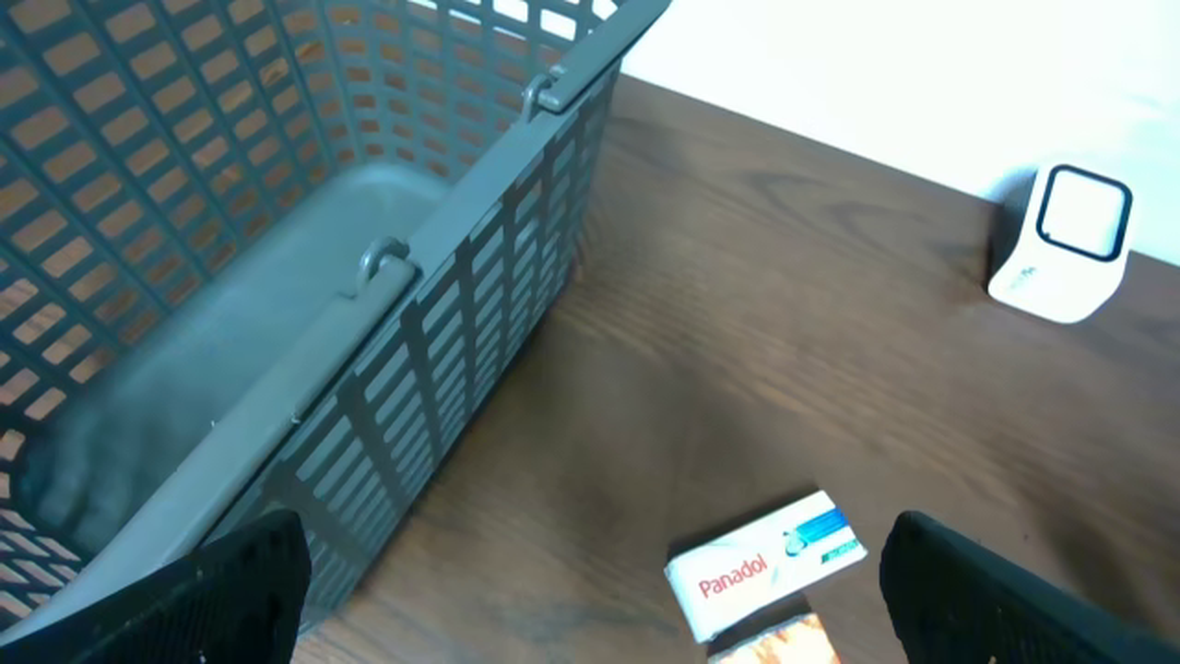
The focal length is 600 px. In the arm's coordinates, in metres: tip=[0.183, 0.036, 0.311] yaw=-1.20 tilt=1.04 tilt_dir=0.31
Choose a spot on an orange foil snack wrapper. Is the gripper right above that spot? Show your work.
Orange foil snack wrapper: pixel (797, 635)
Going straight down, the gripper lands: below the picture
Error right in the picture ≈ 0.160 m
Error up in the picture ≈ 0.023 m
Picture right, in the arm's axes = (cos(yaw), sin(yaw)) = (cos(-1.20), sin(-1.20)) = (0.362, -0.932)
Picture up, in the arm's axes = (-sin(yaw), cos(yaw)) = (0.932, 0.362)
Move = error right × picture right + error up × picture up = 0.160 × (0.362, -0.932) + 0.023 × (0.932, 0.362) = (0.079, -0.141) m
New position = tip + move = (0.183, 0.036) + (0.079, -0.141) = (0.262, -0.105) m
Length of the move = √(0.079² + (-0.141)²) = 0.162 m
Lined up (within 0.02 m)? 0.162 ≥ 0.02, so no
